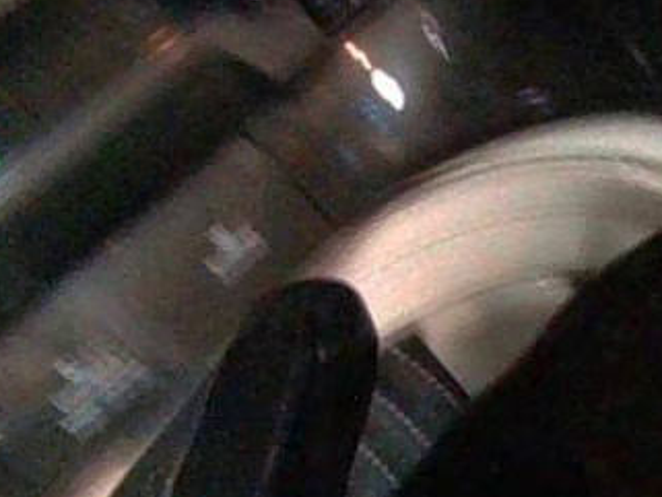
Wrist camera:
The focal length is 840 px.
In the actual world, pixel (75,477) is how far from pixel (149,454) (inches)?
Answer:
14.5
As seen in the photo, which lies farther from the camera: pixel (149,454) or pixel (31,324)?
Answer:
pixel (31,324)
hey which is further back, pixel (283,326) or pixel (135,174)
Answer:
pixel (135,174)
